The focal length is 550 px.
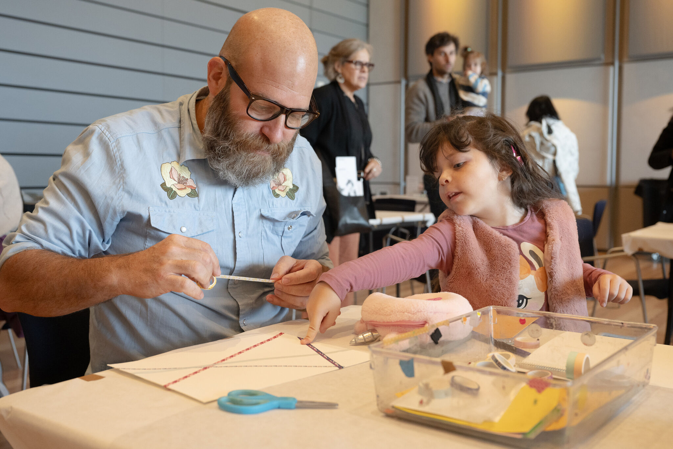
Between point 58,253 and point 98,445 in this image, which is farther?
point 58,253

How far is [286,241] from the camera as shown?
4.62ft

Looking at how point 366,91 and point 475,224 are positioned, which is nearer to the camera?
point 475,224

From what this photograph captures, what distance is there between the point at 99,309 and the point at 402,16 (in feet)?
24.8

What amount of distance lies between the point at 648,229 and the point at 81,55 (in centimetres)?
445

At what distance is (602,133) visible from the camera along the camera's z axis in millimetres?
6727

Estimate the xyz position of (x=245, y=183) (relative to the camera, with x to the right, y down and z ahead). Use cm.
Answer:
(-22, -10, 131)

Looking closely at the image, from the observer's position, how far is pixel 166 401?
2.34 ft

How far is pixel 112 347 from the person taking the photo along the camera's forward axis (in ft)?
4.00

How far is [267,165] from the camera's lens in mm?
1306

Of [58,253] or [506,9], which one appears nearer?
[58,253]

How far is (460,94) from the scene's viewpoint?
3902 mm

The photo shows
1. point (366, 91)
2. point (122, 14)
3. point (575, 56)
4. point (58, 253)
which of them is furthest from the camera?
point (366, 91)

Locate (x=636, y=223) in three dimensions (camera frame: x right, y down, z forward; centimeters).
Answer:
(363, -1, 665)

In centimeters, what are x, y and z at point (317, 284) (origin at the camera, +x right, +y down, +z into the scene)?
(-4, 12, 107)

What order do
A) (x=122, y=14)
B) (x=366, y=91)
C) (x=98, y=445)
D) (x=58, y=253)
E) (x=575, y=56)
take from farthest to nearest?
(x=366, y=91) > (x=575, y=56) > (x=122, y=14) > (x=58, y=253) > (x=98, y=445)

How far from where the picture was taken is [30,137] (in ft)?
14.5

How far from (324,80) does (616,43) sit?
11.7ft

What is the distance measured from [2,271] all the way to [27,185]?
3.90m

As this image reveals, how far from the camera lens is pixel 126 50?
16.4 ft

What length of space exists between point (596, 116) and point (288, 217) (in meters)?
6.41

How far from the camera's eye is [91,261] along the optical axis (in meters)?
1.02

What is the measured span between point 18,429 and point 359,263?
65 cm
